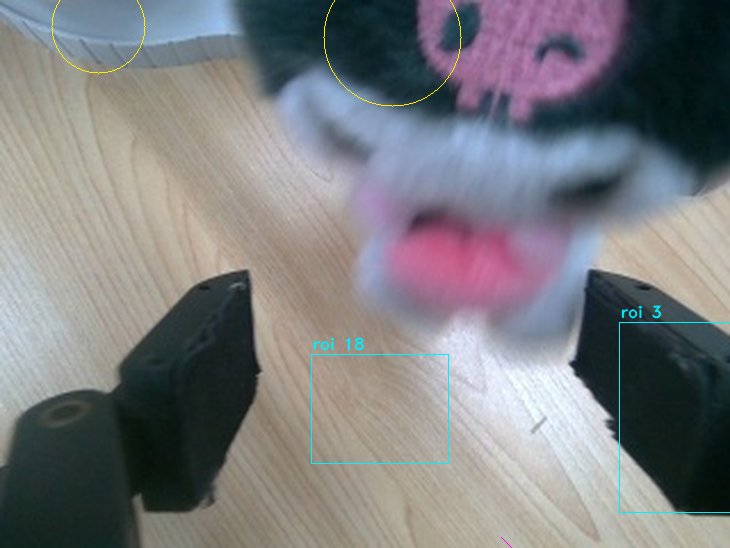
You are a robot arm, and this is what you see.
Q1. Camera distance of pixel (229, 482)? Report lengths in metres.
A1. Approx. 0.180 m.

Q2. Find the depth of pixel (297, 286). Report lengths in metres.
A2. Approx. 0.187 m.

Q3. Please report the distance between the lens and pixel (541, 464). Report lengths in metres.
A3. Approx. 0.187 m.

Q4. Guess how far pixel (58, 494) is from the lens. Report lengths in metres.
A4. Approx. 0.052 m.

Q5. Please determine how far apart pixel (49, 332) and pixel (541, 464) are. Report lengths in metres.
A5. Approx. 0.189 m.

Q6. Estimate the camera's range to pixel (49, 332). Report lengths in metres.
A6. Approx. 0.180 m.

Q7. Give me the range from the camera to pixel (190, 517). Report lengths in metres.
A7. Approx. 0.178 m.

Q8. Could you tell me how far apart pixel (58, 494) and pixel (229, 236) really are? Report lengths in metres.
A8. Approx. 0.141 m.

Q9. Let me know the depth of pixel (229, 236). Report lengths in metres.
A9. Approx. 0.187 m.

